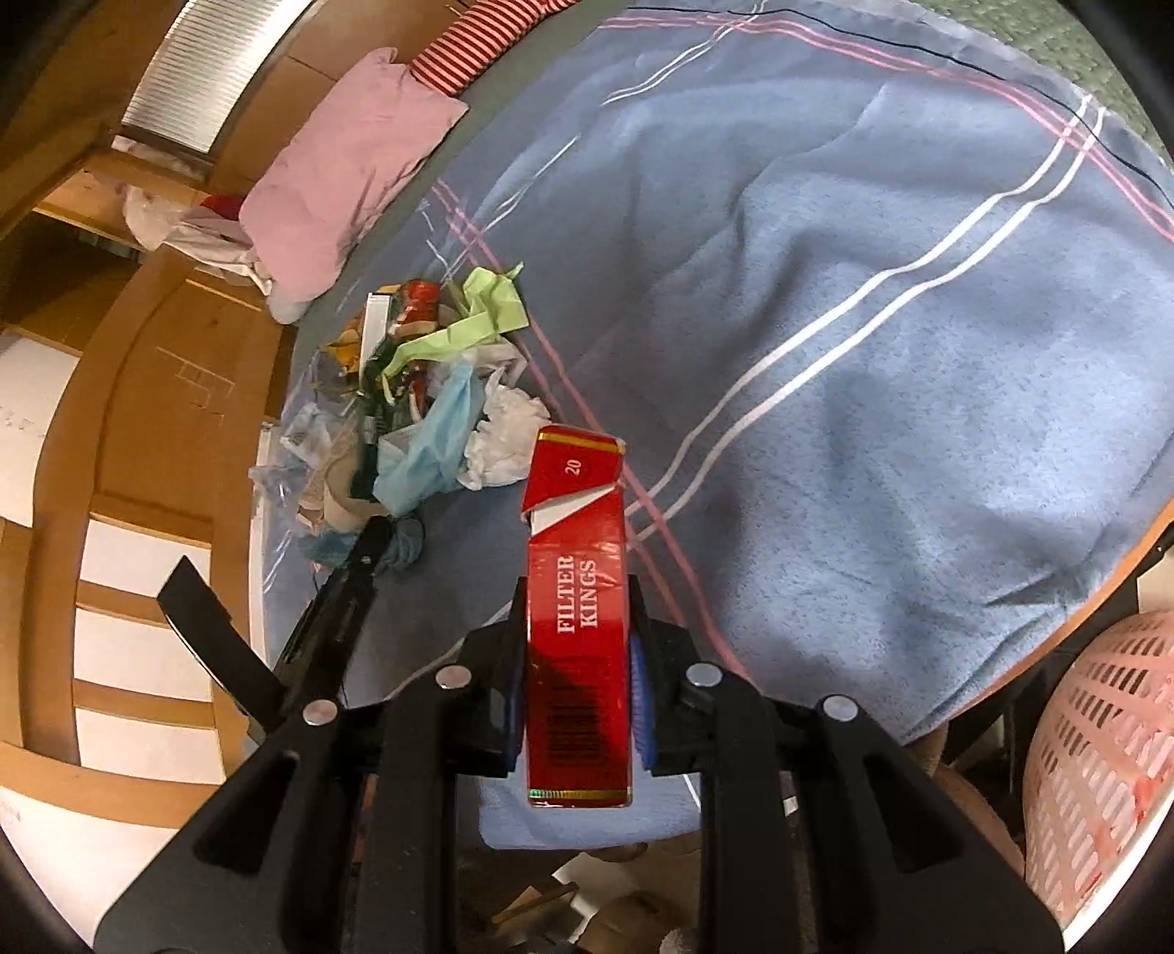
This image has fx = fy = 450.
Looking at the picture, what's the actual width of the red cigarette box at (577, 591)?

22 mm.

Please tell me the depth of the red cigarette box at (577, 591) as seen from the camera.

96 mm.

